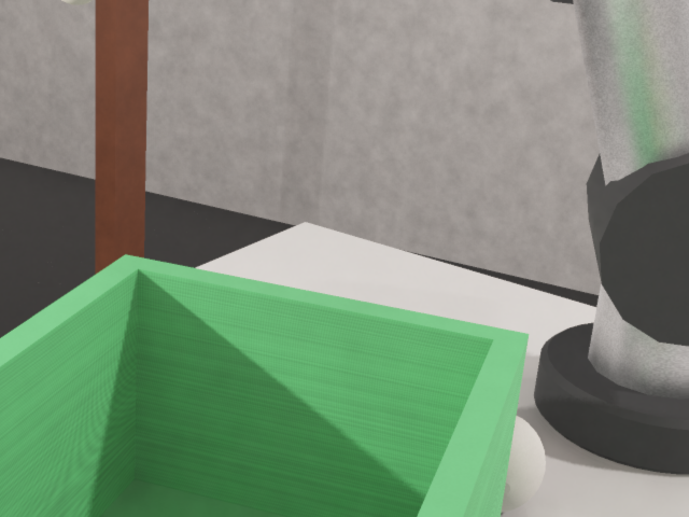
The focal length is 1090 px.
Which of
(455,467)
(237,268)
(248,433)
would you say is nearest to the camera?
(455,467)

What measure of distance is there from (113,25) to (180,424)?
142.1 cm

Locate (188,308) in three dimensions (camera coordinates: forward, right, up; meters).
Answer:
(0.520, -0.074, -0.024)

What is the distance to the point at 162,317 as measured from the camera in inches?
20.72

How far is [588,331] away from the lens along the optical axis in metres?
0.708

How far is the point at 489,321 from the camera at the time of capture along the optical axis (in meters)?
0.797

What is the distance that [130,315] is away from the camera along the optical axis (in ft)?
1.716

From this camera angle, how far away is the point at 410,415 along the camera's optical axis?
504 millimetres

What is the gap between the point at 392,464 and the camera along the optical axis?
515mm

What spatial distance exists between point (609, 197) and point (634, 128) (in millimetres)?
41

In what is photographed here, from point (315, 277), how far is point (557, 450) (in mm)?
280

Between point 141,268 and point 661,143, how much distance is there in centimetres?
28.0

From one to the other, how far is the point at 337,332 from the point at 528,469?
12.5 centimetres

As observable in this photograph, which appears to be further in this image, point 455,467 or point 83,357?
point 83,357

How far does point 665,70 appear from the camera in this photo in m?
0.564

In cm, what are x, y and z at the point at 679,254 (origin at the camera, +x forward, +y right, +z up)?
(58.0, 18.0, 0.2)

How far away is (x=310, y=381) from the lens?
1.685 feet

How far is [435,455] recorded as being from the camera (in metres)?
0.507

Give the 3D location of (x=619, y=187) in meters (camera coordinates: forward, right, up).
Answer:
(0.593, 0.150, 0.039)

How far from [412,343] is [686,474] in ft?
0.733

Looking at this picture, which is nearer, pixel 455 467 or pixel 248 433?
pixel 455 467

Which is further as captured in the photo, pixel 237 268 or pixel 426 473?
pixel 237 268

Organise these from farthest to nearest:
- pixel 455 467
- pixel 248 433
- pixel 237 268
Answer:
pixel 237 268
pixel 248 433
pixel 455 467
